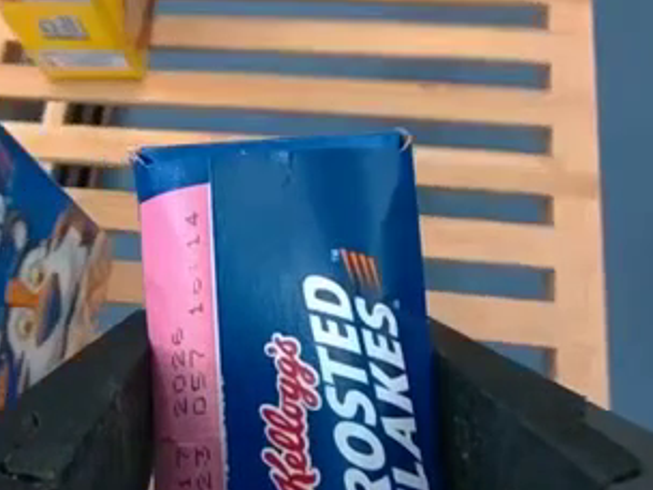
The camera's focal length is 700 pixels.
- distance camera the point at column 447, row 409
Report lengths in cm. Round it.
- 9 cm
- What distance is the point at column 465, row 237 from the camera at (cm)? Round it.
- 25 cm
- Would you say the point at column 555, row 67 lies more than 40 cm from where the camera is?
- no
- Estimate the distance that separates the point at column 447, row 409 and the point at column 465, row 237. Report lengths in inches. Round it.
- 6 in
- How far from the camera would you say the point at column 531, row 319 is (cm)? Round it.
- 24 cm
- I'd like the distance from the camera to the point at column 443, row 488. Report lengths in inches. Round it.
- 4 in
